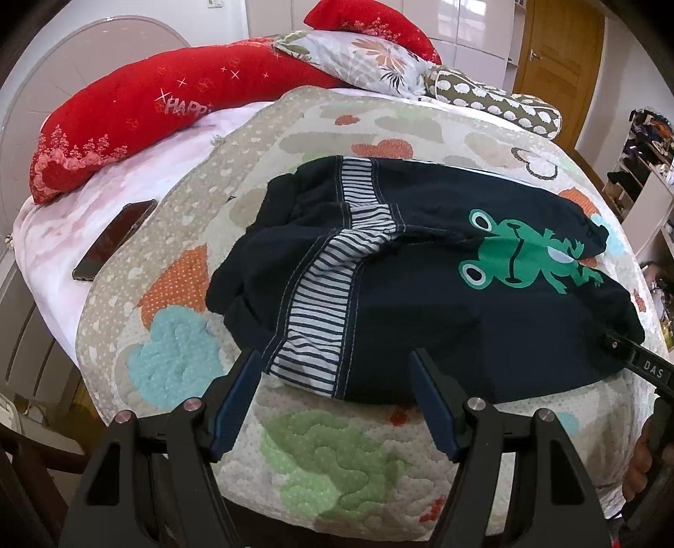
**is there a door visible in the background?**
Yes, there's a brown wooden door at the back of the room.

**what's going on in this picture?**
A dark garment with a green frog print and striped trim lies on a quilted bed with pillows and a phone, with black gripper jaws in the foreground.

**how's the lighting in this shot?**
Bright and fairly even indoors

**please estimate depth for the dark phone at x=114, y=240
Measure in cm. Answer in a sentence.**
I'd estimate 25.3 cm.

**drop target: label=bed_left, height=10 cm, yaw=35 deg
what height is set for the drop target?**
The height is set to 10 cm.

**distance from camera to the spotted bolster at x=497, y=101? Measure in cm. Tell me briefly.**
Close to 46.2 cm.

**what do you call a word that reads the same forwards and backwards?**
It's called a palindrome.

